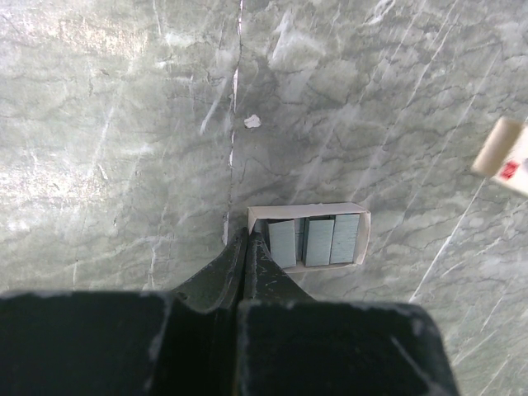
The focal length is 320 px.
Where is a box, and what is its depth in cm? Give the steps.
Pixel: (501, 161)
Edges: (498, 183), (524, 123)
Size in the image = sqrt((524 - 498)**2 + (183 - 123)**2) = 65 px
True size ~ 3.2 cm
Depth = focal length * true size / size in the image = 320 * 3.2 / 65 = 15.8 cm
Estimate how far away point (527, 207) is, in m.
0.20
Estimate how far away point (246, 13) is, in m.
0.13
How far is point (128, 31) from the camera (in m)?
0.12
